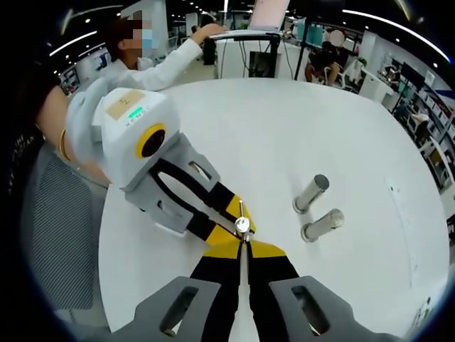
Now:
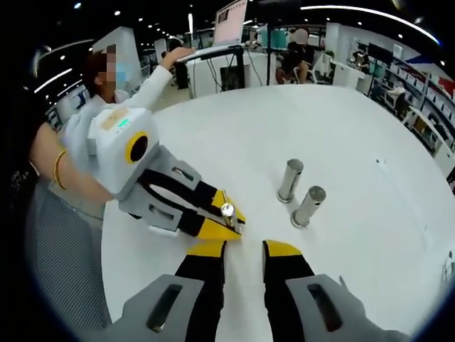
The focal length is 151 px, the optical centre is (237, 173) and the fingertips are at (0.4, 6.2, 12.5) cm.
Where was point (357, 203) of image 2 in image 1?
[365, 227]
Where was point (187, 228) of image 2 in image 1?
[196, 230]
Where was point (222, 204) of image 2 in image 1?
[237, 216]
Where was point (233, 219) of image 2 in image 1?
[246, 233]
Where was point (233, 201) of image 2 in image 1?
[248, 209]
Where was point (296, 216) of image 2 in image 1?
[307, 229]
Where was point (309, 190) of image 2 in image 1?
[329, 212]
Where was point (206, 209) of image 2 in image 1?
[218, 211]
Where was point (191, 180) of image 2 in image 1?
[208, 179]
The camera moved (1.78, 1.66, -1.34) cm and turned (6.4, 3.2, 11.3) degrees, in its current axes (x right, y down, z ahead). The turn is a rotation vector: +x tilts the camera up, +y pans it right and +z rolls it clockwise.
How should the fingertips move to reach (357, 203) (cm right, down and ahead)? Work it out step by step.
In image 1: (365, 227)
Lens distortion: too large to triangulate
Depth by eye ≈ 18.0 cm
Right of the camera ≈ 19.3 cm
Down from the camera ≈ 4.8 cm
Offset = (right, down, depth) − fingertips = (19.3, 4.8, 18.0) − (0.4, 6.2, 12.5) = (18.9, -1.4, 5.5) cm
Between the fingers? no
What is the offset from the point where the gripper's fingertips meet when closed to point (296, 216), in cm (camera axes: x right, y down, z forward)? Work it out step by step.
In image 1: (307, 229)
Lens distortion: too large to triangulate
Depth by eye ≈ 17.3 cm
Right of the camera ≈ 7.4 cm
Down from the camera ≈ 5.4 cm
Offset = (right, down, depth) − fingertips = (7.4, 5.4, 17.3) − (0.4, 6.2, 12.5) = (7.0, -0.8, 4.8) cm
Between the fingers? no
